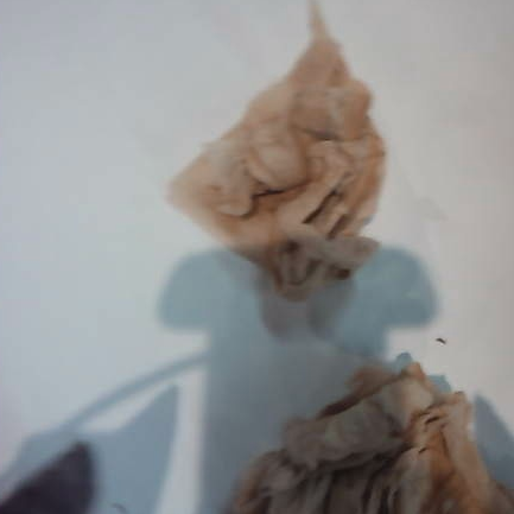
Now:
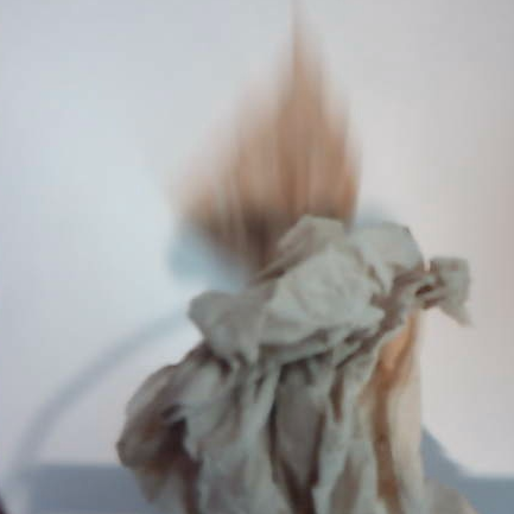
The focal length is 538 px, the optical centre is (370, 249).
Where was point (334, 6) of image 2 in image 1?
out of view
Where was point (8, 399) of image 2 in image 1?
out of view
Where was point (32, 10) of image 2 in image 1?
out of view
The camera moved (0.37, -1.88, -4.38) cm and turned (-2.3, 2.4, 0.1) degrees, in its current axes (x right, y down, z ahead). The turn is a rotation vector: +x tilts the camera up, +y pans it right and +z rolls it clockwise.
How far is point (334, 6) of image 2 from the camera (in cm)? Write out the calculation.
Match in image 1: out of view, so can't triangulate
Depth by eye ~ 24.5 cm
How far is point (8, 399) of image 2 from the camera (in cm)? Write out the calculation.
Match in image 1: out of view, so can't triangulate
Depth by eye ~ 20.6 cm
